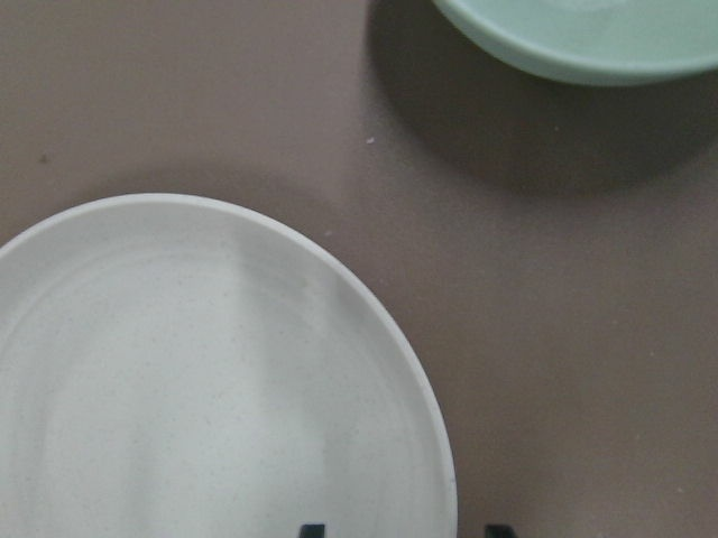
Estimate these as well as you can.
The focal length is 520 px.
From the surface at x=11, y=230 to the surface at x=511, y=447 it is 20.8 centimetres.
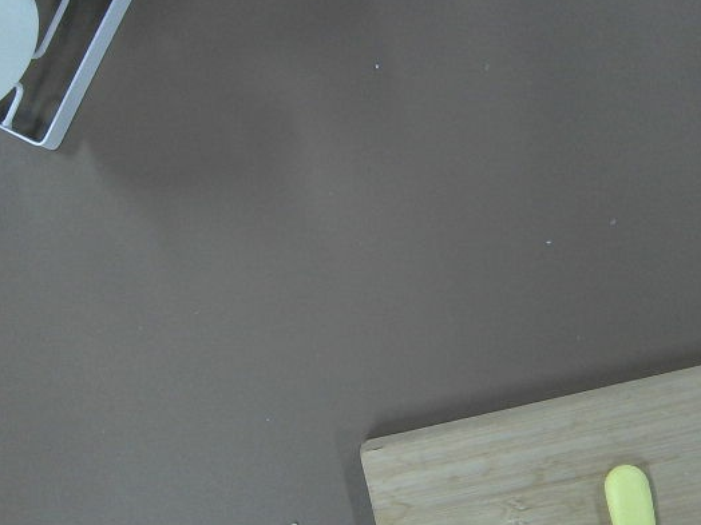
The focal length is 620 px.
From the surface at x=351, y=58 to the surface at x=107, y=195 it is 15.9 centimetres.
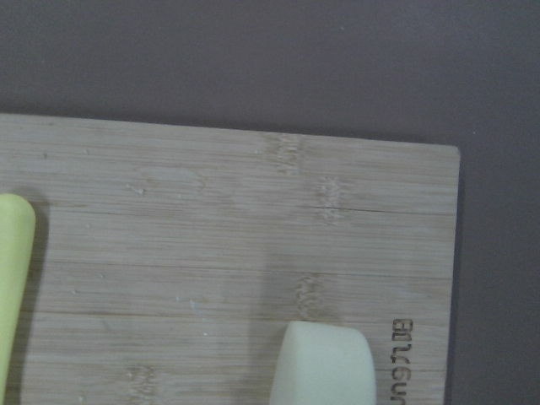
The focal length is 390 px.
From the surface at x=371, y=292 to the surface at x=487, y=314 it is 7.2 centimetres.
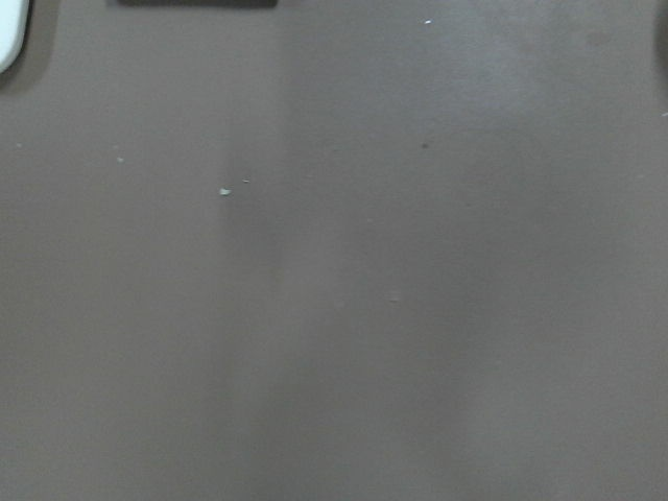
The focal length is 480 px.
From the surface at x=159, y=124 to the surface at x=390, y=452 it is 25.3 centimetres.
